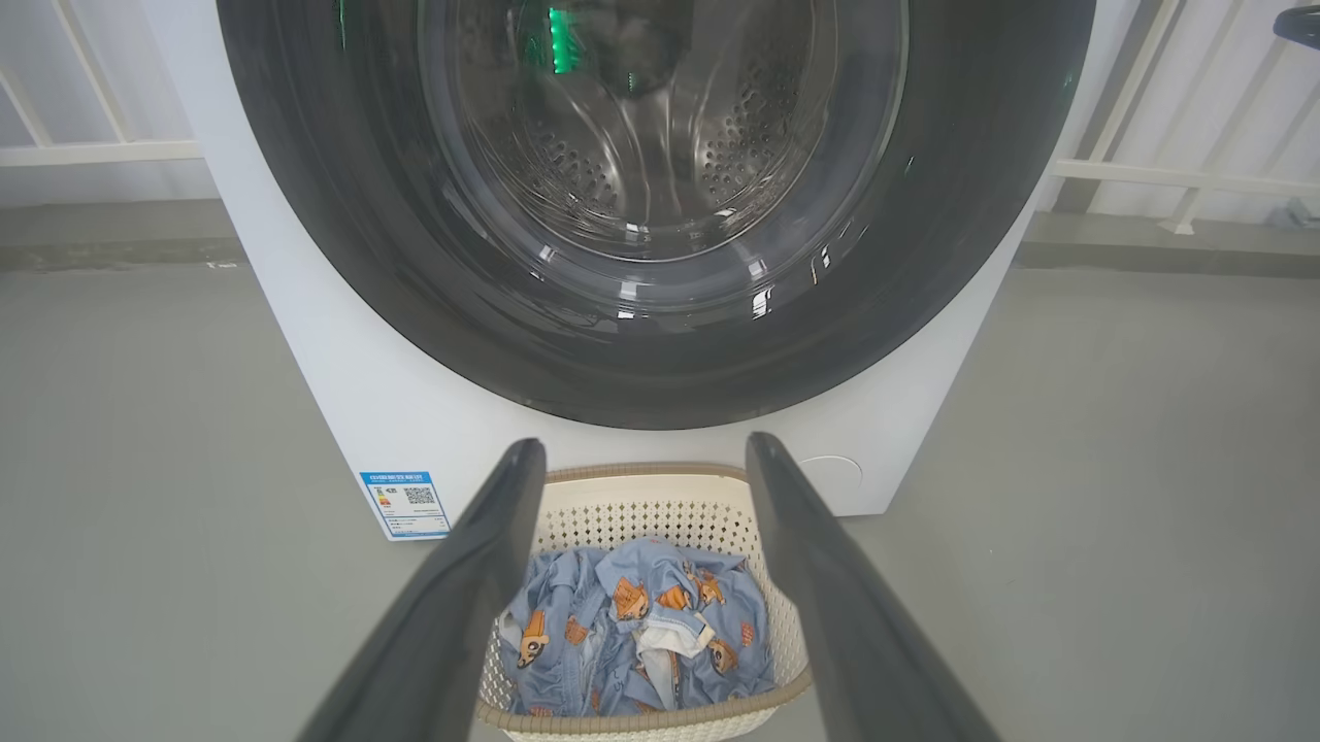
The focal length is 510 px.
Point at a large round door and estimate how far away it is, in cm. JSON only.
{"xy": [362, 259], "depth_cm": 32.8}
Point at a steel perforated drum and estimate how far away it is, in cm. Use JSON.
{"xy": [639, 155], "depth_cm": 37.9}
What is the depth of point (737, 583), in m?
0.496
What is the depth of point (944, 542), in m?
0.597
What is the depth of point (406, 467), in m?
0.486
